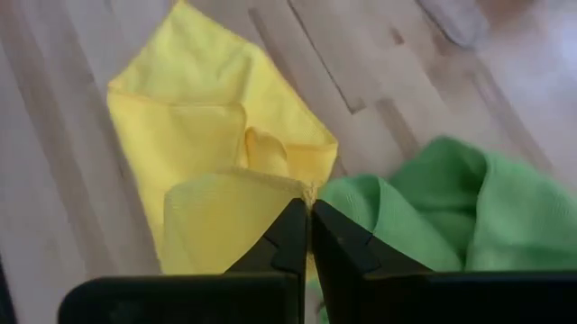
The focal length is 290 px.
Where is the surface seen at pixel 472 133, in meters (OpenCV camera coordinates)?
(0.187, -0.029, 0.292)

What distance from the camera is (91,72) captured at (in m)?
0.313

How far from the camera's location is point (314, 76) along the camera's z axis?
0.307 metres

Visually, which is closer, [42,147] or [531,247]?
[531,247]

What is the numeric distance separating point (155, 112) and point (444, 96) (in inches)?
11.72

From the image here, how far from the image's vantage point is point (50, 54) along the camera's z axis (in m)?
0.317

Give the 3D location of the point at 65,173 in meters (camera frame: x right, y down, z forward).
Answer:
(-0.227, 0.011, 0.297)

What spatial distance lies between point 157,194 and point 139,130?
2.70 inches

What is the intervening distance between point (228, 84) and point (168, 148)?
90mm

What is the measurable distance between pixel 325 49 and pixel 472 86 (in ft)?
0.518

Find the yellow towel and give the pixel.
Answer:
(306, 191)

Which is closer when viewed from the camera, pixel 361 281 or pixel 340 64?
pixel 361 281

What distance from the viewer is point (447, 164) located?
251mm

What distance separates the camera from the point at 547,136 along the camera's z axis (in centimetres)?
28.8

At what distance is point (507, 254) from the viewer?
9.62 inches

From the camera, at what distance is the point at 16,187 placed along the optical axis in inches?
11.60

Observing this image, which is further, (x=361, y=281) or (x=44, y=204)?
(x=44, y=204)

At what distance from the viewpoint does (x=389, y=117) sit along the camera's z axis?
0.299 m
